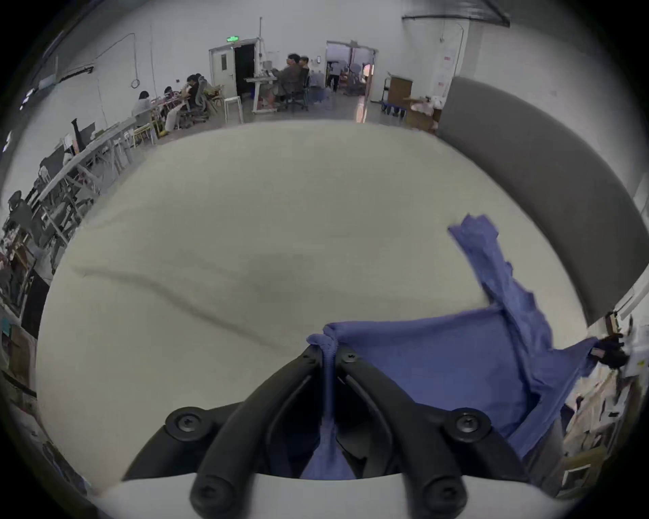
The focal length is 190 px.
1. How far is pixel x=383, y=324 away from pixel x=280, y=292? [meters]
It's about 0.159m.
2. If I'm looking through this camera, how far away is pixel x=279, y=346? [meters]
0.236m from the camera.
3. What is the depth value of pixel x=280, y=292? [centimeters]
About 28.4cm from the camera.
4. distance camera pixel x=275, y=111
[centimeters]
About 309.1cm.
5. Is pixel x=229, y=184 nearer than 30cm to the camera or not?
No
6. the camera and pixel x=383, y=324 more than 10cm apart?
Yes
